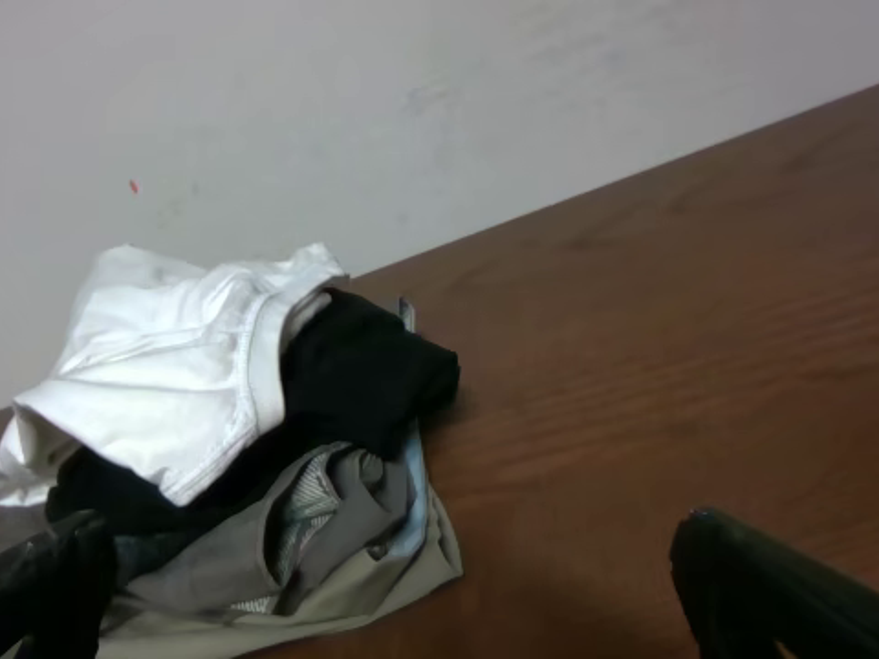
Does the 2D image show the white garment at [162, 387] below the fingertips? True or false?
False
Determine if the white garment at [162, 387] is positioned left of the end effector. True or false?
True
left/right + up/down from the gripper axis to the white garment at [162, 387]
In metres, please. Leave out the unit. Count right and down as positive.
-0.111, 0.077
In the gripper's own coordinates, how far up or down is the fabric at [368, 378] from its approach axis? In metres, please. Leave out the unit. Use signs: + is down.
0.087
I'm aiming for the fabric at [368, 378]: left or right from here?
left
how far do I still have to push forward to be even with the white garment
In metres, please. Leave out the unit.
0.172
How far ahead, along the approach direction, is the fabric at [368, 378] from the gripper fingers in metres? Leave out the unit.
0.197
